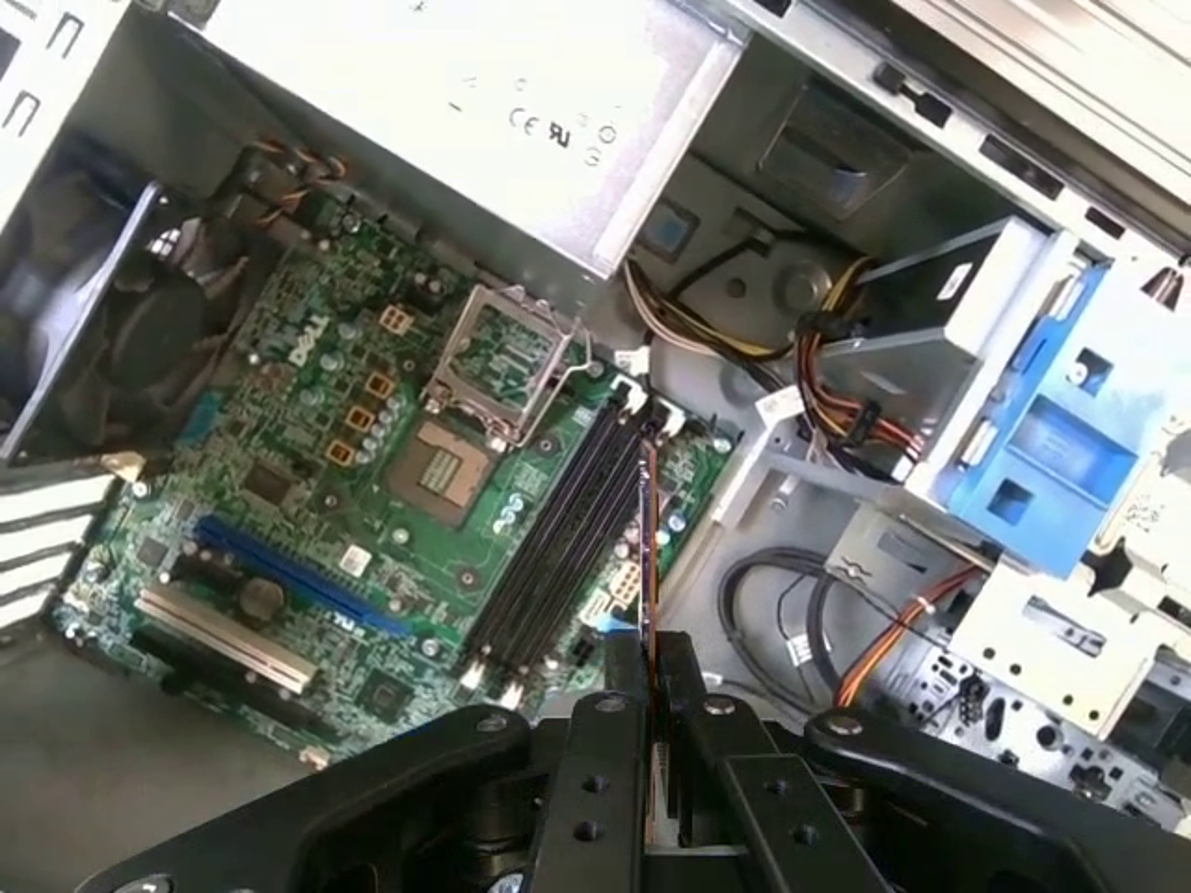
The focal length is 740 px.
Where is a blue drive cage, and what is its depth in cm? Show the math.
Location: (1043, 438)
Opposite edges: (993, 540), (1149, 297)
Size in pixels = √((1149 − 993)² + (540 − 297)²) = 289 px
True size ≈ 8.2 cm
Depth = focal length × true size ÷ size in pixels = 740 × 8.2 ÷ 289 = 21.0 cm
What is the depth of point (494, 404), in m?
0.342
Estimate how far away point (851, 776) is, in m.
0.102
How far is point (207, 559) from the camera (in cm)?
34.0
